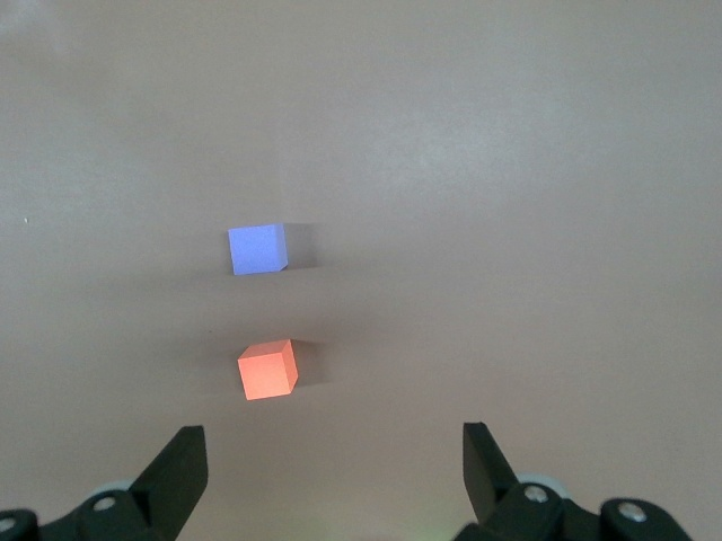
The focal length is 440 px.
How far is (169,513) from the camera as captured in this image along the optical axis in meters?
0.123

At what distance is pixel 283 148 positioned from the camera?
596 millimetres

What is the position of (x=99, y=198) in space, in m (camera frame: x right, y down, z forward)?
(-0.376, -0.105, 0.616)

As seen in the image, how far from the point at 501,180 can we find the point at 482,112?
0.312 feet

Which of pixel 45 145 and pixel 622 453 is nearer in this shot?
pixel 45 145

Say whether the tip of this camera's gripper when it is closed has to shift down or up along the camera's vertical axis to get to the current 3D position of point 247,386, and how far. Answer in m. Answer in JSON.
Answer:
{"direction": "down", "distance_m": 0.096}

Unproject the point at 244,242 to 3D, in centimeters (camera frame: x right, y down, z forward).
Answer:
(-15.4, -3.8, 56.1)

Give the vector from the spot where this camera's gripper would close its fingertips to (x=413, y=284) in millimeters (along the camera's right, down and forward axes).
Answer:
(82, -42, 462)

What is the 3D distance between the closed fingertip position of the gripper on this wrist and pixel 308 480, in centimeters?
59.7

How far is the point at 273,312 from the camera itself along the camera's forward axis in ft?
2.099

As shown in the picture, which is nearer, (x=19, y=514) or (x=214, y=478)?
(x=19, y=514)

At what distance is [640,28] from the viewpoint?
0.555 meters

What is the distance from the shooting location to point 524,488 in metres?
0.105

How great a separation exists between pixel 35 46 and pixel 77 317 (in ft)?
1.237

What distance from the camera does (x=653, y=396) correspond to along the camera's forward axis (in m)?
0.645

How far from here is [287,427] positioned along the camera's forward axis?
26.54 inches

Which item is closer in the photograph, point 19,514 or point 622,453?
point 19,514

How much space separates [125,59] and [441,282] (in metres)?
0.527

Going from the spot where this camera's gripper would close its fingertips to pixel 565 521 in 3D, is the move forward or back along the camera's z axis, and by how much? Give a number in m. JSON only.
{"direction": "back", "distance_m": 0.066}

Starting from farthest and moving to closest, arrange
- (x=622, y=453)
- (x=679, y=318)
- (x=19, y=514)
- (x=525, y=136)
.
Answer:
(x=622, y=453), (x=679, y=318), (x=525, y=136), (x=19, y=514)

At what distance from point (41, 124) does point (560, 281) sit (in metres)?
0.758

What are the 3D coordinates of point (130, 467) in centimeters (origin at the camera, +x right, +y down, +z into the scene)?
(-37.4, 31.3, 69.3)

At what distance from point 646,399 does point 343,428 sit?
18.04 inches

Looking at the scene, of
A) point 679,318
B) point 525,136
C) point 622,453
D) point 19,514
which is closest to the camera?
point 19,514

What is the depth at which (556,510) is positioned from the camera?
9.8 cm

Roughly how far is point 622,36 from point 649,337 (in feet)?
1.358

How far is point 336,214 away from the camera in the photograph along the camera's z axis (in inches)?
24.05
